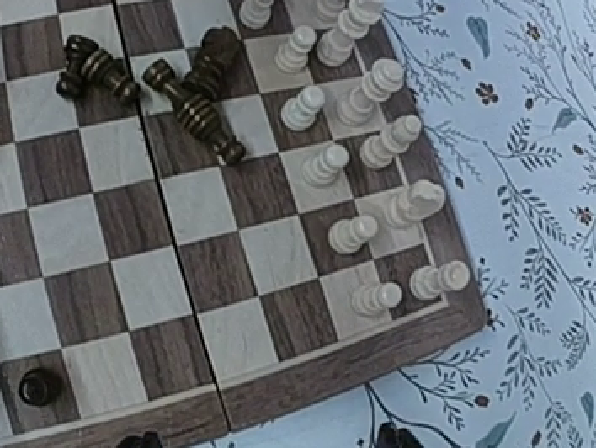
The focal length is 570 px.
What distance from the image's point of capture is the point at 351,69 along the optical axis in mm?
292

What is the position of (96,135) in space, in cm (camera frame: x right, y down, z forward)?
(-8.9, -3.8, 24.1)

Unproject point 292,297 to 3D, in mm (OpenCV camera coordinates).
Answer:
(-3, 33, 255)

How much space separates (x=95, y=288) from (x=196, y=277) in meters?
0.043

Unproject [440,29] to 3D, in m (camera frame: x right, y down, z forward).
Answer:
(0.094, -0.125, 0.352)

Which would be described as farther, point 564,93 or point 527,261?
point 564,93

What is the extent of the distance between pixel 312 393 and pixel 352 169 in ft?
0.355

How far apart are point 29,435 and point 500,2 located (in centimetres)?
39.4

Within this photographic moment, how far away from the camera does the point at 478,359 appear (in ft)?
1.014

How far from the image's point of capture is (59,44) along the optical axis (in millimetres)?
243

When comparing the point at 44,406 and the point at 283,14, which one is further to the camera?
the point at 283,14

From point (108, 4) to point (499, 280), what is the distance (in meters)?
0.263

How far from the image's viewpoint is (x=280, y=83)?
0.276m

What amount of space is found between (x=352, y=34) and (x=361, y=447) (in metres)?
0.203

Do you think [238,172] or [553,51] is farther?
[553,51]

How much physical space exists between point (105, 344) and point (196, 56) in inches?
5.50

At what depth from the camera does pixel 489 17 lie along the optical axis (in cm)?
36.9

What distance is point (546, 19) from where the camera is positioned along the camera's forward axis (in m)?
0.391

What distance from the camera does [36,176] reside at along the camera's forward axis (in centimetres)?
23.0

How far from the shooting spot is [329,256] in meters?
0.265

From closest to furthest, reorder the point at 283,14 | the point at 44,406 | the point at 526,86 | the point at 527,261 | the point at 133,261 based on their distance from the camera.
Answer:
1. the point at 44,406
2. the point at 133,261
3. the point at 283,14
4. the point at 527,261
5. the point at 526,86

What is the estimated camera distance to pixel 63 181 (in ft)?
0.764

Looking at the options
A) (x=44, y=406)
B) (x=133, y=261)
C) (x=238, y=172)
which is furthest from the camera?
(x=238, y=172)
